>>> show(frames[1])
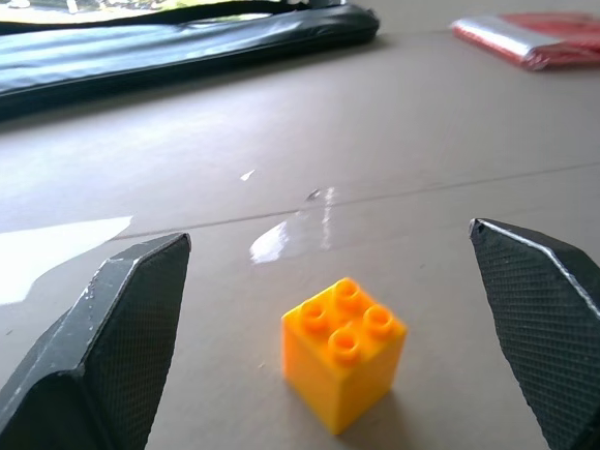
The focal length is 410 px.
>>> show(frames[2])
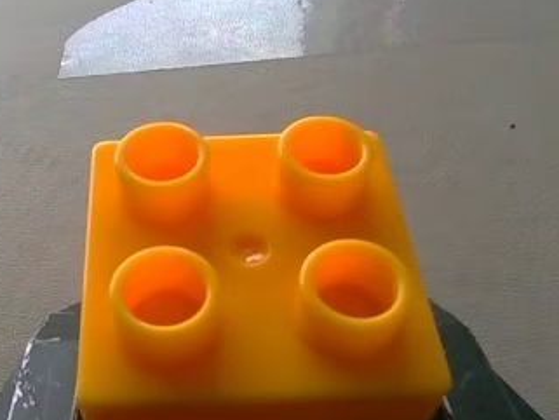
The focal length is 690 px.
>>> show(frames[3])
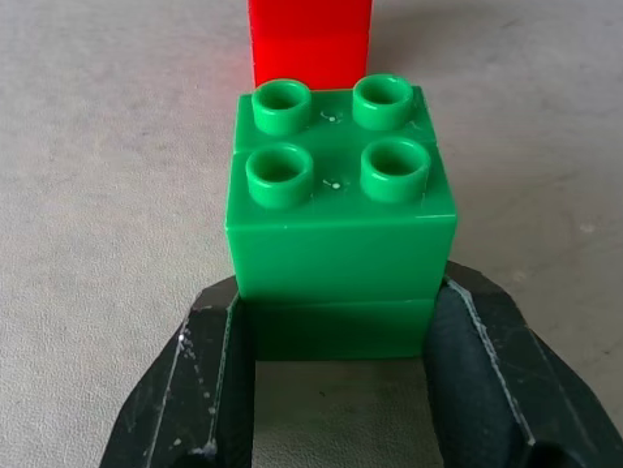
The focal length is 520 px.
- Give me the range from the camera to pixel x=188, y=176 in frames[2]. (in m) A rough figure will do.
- 0.07 m
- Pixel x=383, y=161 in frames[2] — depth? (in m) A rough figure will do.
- 0.08 m
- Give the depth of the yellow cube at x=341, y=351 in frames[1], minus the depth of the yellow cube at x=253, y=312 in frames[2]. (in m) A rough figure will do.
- 0.06 m
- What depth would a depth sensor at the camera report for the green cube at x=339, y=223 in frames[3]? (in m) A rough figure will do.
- 0.07 m
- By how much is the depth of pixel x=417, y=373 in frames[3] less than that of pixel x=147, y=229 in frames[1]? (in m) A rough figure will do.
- 0.14 m
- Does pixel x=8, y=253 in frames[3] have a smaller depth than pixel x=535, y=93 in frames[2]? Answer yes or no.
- yes
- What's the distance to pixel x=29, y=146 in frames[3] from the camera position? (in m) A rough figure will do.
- 0.14 m
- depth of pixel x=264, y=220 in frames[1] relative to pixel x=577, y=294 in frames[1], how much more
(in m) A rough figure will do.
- 0.17 m
